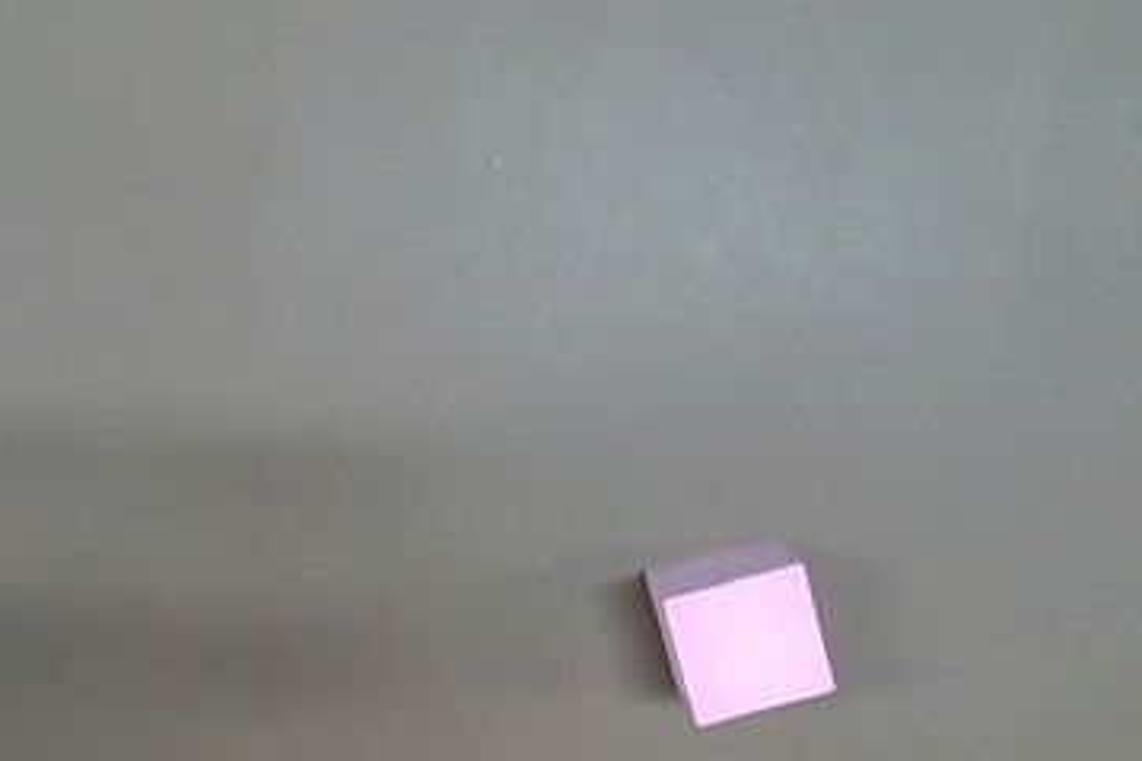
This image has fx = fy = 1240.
To slide the loose pink cube seen at (745, 632) to the nearest side edge of the photo, which way should it move, left or right?
A. right
B. left

A

Facing the lens head-on, would the loose pink cube seen at (745, 632) be off to your left or right?
A. left
B. right

A

